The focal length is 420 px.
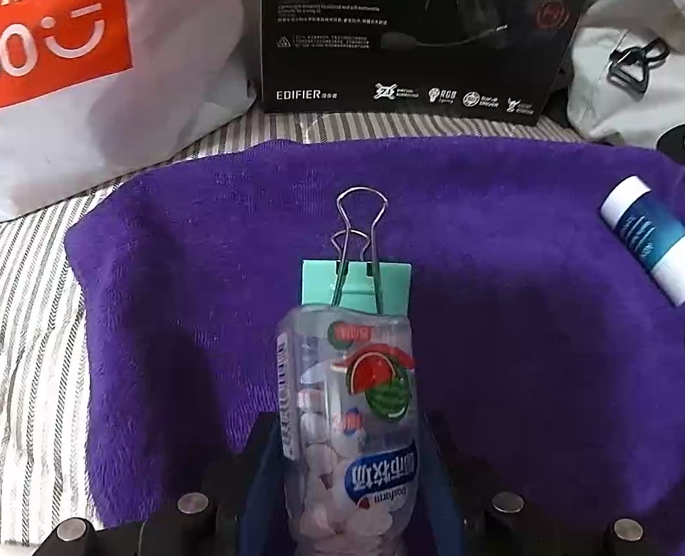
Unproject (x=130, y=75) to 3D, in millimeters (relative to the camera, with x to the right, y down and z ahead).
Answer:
(-95, -94, 154)

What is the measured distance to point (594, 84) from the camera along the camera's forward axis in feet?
0.82

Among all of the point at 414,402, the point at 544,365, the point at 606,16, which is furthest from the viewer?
the point at 606,16

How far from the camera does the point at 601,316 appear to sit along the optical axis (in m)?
0.17

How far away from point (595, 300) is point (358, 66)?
19.6 centimetres

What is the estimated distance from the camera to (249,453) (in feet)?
0.29

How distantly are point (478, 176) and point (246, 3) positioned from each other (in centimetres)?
17.0

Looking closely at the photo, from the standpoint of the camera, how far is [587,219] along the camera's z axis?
0.21m

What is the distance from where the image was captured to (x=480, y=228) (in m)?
0.20

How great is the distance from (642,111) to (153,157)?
1.094ft

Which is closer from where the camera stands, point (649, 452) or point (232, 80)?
point (649, 452)

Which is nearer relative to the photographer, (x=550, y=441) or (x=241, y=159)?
(x=550, y=441)

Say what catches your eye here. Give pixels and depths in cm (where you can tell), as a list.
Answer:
- white Miniso bag (51, 18)
- purple towel (523, 335): 16.5 cm
- clear candy bottle (346, 444)
- mint-green binder clip (357, 282): 15.4 cm

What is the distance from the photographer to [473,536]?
0.06 meters

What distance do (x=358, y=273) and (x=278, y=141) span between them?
0.246ft

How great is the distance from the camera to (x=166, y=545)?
5.7 cm

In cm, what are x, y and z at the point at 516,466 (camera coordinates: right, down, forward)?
(6.4, 6.8, 13.1)

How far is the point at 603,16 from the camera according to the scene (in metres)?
0.21
